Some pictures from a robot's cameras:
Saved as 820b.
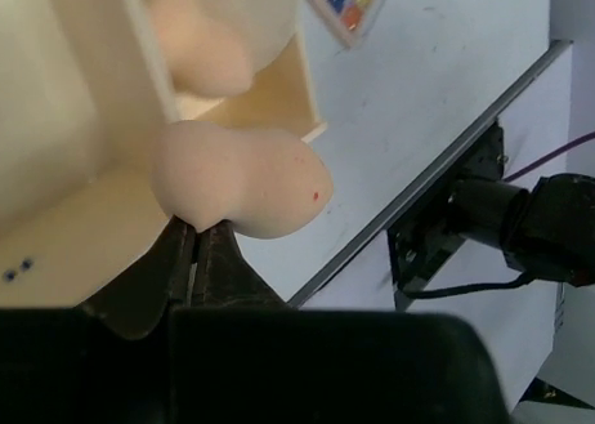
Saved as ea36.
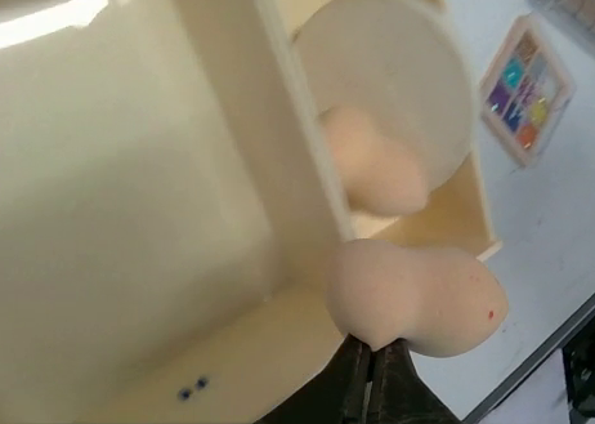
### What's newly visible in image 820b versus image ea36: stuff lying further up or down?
down

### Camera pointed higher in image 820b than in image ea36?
no

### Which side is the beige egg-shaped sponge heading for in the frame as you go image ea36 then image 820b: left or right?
left

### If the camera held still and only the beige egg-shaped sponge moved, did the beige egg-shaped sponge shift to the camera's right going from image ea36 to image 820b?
no

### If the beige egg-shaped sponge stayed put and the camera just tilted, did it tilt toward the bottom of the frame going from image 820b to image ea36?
no

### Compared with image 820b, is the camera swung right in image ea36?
no

